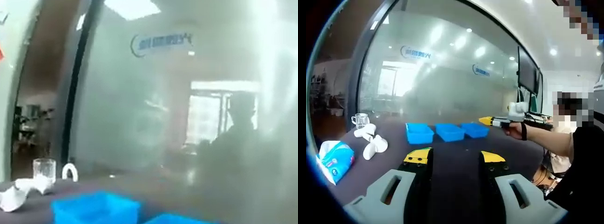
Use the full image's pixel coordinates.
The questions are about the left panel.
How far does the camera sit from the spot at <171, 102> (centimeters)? Roughly 60.3 cm from the viewpoint.
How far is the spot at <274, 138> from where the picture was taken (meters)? Approximately 0.430 m.
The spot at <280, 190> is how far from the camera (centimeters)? 39.3 cm.
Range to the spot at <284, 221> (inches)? It's roughly 14.3 in from the lens.
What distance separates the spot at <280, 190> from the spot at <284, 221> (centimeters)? About 9.0 cm, straight-line.
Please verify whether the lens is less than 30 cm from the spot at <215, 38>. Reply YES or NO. NO
